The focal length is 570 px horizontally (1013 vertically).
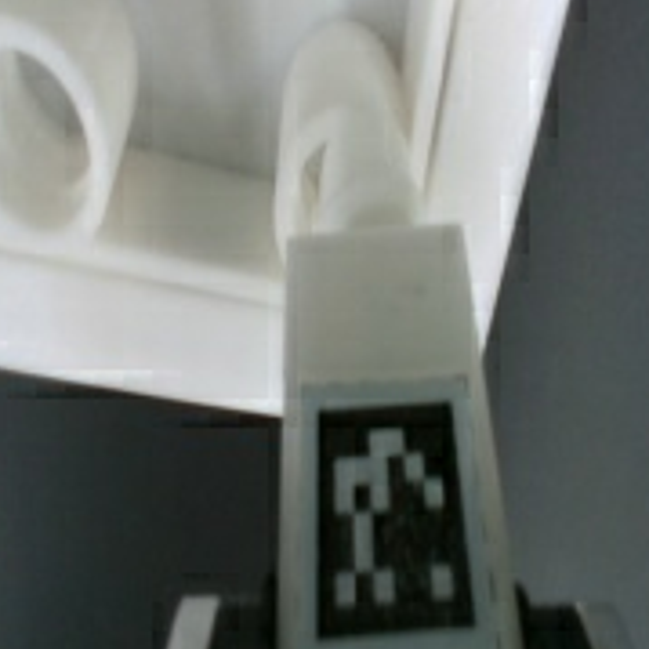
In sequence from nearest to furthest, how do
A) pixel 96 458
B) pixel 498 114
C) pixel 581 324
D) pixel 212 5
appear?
pixel 498 114 → pixel 212 5 → pixel 581 324 → pixel 96 458

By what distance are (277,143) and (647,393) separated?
0.134 m

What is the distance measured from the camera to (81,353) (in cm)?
14.6

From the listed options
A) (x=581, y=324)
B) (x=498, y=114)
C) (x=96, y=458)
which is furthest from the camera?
(x=96, y=458)

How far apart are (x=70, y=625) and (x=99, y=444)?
65 millimetres

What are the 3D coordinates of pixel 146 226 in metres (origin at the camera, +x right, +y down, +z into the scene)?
(-0.043, -0.013, 0.144)

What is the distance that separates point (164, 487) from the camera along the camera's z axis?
208 mm

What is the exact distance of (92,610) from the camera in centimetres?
23.5

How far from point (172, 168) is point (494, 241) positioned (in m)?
0.084

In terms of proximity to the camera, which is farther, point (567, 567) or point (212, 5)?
point (567, 567)

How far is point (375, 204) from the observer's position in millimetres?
94

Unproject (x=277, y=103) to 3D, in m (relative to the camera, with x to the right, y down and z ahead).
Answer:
(-0.012, -0.033, 0.151)

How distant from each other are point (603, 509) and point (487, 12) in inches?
5.65

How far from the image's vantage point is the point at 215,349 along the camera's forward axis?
0.146 m

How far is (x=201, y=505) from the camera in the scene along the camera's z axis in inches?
8.32

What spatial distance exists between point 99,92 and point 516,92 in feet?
0.294

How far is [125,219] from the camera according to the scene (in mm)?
144

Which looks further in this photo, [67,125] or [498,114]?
[67,125]

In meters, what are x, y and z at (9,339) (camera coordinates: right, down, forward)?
(-0.076, 0.002, 0.144)

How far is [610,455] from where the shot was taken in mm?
201

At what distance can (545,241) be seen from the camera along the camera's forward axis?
0.168 meters

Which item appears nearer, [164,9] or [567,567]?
[164,9]

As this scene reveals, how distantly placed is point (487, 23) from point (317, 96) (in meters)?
0.038
